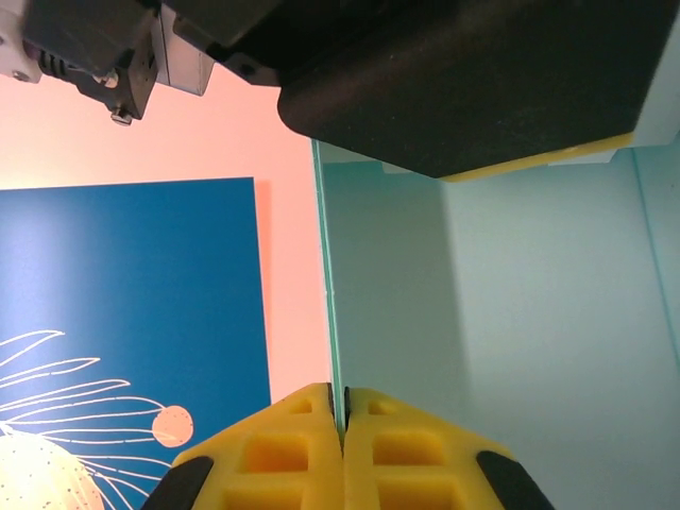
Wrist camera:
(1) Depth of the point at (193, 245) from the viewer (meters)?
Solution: 0.398 metres
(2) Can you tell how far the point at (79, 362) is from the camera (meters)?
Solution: 0.371 metres
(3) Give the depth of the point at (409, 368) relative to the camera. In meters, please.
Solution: 0.106 metres
